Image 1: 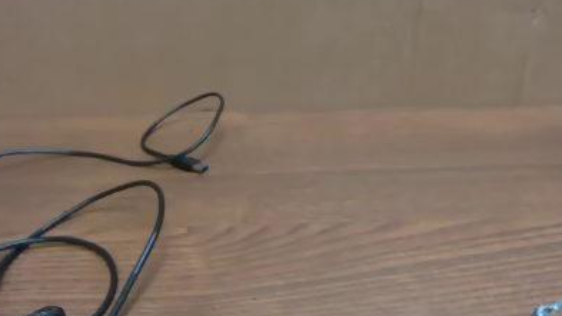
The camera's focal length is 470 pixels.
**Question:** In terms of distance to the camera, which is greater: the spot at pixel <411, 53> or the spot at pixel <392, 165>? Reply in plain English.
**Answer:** Of the two, the spot at pixel <411, 53> and the spot at pixel <392, 165>, the farther is the spot at pixel <411, 53>.

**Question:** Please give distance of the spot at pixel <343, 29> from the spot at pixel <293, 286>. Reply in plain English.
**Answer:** The vector from the spot at pixel <343, 29> to the spot at pixel <293, 286> has a length of 35.7 centimeters.

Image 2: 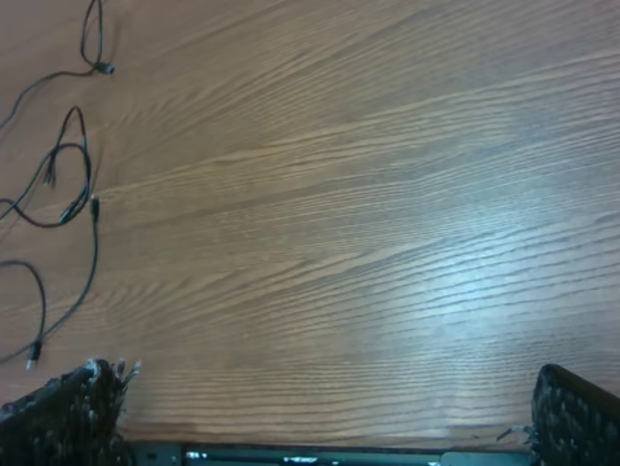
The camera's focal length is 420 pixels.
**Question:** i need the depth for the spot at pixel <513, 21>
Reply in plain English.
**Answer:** Measured from the camera, the spot at pixel <513, 21> is 44.3 centimeters away.

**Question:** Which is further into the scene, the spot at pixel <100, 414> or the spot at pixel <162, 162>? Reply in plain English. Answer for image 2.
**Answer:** For the spot at pixel <100, 414> versus the spot at pixel <162, 162>, the deeper object is the spot at pixel <162, 162>.

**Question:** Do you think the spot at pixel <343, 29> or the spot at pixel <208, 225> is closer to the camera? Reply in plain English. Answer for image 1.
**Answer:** Comparing the spot at pixel <343, 29> with the spot at pixel <208, 225>, the nearer to the camera is the spot at pixel <208, 225>.

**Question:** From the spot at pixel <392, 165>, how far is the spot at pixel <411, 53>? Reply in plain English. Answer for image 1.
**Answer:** The vector from the spot at pixel <392, 165> to the spot at pixel <411, 53> has a length of 18.3 centimeters.

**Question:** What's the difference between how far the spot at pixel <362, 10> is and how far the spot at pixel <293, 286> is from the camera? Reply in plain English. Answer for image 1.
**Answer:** The depth of the spot at pixel <362, 10> exceeds that of the spot at pixel <293, 286> by 23.2 centimeters.

